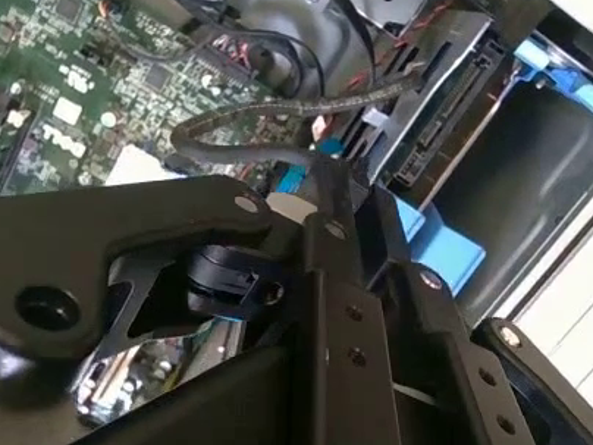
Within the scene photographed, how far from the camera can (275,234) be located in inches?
4.63

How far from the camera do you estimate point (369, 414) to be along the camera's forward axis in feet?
0.247

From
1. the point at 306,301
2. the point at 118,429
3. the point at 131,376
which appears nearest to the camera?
the point at 118,429

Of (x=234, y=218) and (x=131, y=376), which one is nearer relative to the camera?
(x=234, y=218)

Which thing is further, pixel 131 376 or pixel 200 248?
pixel 131 376

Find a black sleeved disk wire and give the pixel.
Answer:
(247, 152)

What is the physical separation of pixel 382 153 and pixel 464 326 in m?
0.130

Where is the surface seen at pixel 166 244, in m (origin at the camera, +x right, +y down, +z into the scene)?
(-0.021, 0.004, 0.097)

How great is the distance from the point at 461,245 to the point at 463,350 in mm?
134

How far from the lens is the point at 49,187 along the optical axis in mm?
369

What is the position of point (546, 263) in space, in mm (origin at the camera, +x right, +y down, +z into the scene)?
(96, 16, 217)

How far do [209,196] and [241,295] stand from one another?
2.0 cm

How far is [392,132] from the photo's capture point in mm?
238

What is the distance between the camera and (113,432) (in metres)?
0.067

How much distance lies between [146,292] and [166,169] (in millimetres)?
265

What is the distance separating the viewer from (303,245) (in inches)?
4.57

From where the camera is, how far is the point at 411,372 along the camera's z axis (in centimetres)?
10.7

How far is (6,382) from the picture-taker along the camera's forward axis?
0.217 ft
